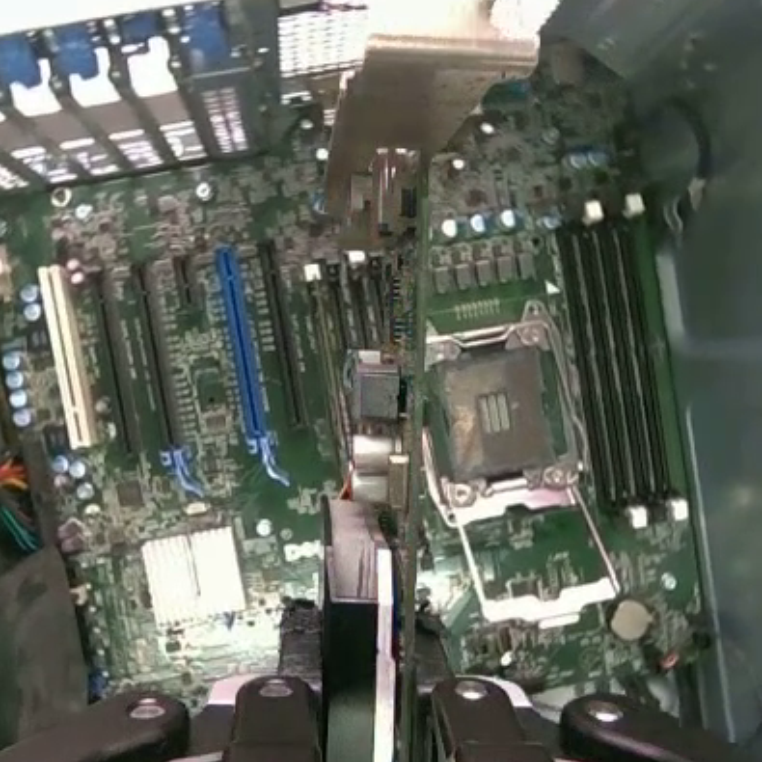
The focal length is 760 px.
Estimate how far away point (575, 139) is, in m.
0.369
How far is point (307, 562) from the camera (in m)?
0.373
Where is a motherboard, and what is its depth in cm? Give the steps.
Location: (193, 334)
Edges: (36, 499), (665, 347)
Size in the image = sqrt((665 - 36)**2 + (499 - 347)**2) = 647 px
Real size ~ 31.2 cm
Distance from the camera = focal length * real size / size in the image = 760 * 31.2 / 647 = 36.6 cm
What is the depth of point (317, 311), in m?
0.366
